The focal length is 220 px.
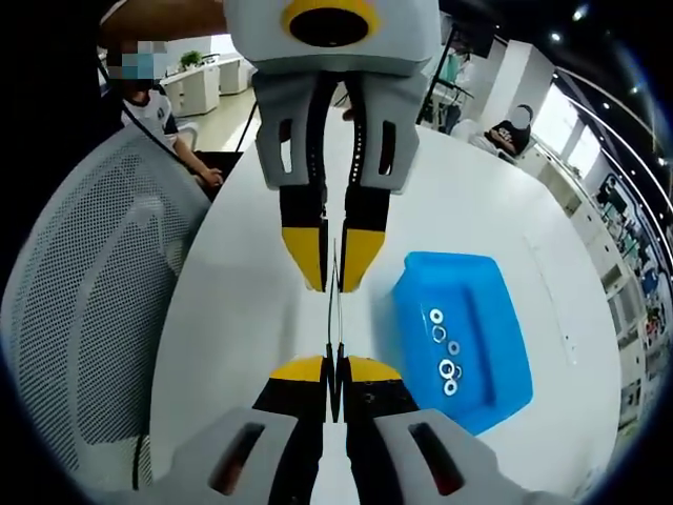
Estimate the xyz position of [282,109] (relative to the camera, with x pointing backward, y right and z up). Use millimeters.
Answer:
(-87, -27, 70)

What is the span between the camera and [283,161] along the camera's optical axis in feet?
0.329

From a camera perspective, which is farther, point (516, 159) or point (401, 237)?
point (516, 159)

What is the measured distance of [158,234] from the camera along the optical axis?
190 mm

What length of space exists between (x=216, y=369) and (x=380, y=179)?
0.190 metres

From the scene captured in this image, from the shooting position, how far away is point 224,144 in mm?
1684

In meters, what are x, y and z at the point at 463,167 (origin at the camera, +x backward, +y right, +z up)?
(-0.462, 0.312, 0.223)

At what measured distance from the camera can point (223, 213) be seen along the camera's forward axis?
254 millimetres

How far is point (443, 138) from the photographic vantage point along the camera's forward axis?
57.3 cm

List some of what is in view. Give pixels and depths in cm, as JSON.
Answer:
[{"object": "blue container", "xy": [494, 317], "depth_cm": 19.5}]

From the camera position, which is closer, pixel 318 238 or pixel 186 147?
pixel 318 238

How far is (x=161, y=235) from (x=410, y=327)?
280mm

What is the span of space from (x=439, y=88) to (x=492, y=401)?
2.367 metres

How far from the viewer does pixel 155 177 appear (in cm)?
17.6

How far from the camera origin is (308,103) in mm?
85

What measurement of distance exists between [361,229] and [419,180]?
1.045 ft

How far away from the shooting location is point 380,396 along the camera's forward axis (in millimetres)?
69
